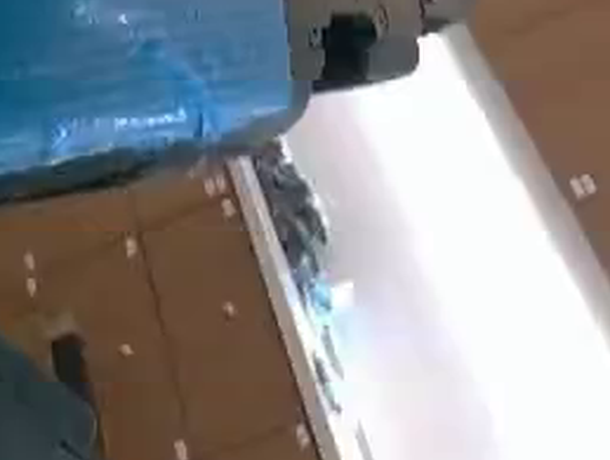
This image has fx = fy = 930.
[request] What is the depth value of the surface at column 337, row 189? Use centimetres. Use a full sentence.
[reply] In camera coordinates, the surface at column 337, row 189 has a depth of 272 centimetres.
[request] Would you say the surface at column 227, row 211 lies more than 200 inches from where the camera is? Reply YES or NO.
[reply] NO
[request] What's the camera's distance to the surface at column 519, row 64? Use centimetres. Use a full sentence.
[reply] The estimated depth of the surface at column 519, row 64 from the camera is 240 centimetres.
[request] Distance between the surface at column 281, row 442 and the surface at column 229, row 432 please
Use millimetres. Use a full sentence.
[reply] From the surface at column 281, row 442 to the surface at column 229, row 432 it is 120 millimetres.
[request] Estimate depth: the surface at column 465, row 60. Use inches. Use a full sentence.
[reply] Along the camera's viewing axis, the surface at column 465, row 60 is 103 inches out.
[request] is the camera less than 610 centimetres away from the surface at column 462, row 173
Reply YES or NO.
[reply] YES
